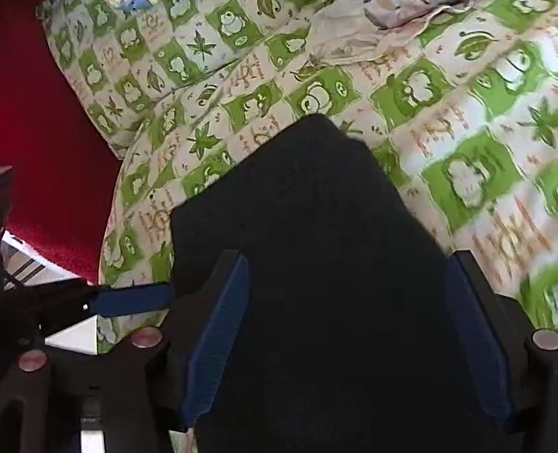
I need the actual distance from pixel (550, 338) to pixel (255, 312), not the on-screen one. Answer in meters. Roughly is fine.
It comes to 0.12 m.
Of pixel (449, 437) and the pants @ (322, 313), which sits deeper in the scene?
The pants @ (322, 313) is farther.
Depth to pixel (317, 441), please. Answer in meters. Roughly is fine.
I'd estimate 0.14 m.
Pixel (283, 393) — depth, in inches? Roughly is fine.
Looks like 6 in.
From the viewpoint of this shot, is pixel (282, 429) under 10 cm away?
No
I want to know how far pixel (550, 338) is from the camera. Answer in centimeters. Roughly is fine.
It's about 7 cm away.
